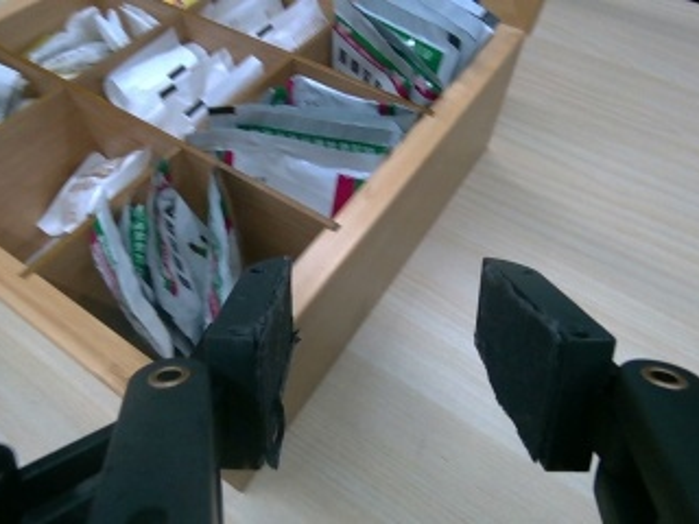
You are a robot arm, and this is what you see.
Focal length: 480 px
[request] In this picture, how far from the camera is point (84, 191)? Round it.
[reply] 20 centimeters
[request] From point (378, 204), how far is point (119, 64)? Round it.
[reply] 15 centimeters
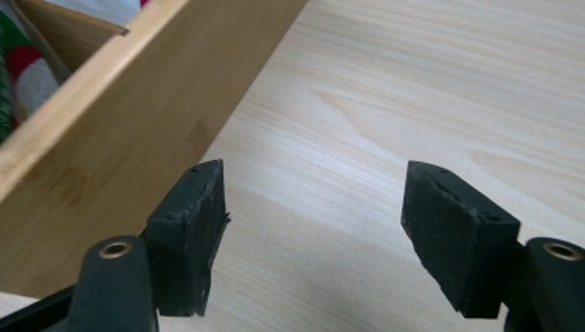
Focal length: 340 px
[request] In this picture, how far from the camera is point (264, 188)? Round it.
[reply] 16 centimeters
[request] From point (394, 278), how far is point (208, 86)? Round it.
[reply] 12 centimeters
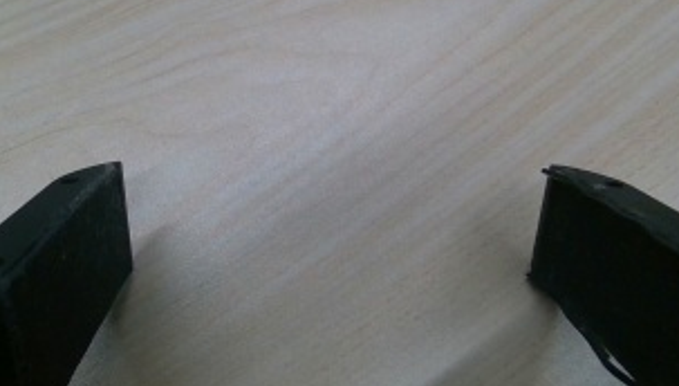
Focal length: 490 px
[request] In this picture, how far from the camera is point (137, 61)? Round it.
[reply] 12 centimeters
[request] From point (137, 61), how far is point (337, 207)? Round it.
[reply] 7 centimeters
